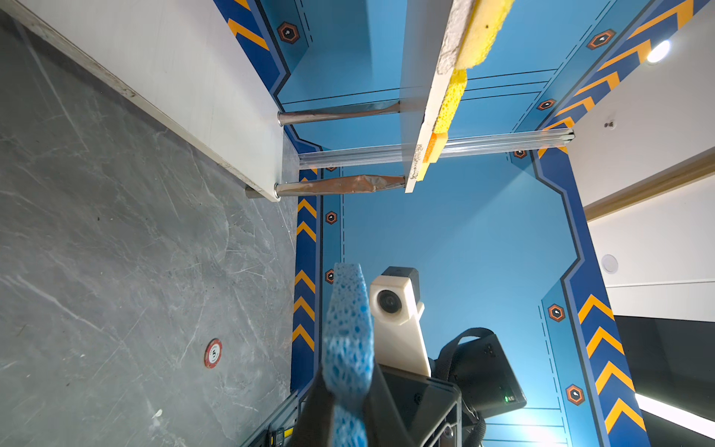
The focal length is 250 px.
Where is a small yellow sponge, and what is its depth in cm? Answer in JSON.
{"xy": [482, 24], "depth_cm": 16.8}
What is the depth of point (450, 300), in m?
0.781
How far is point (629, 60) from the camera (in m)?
0.601
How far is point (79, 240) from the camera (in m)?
0.235
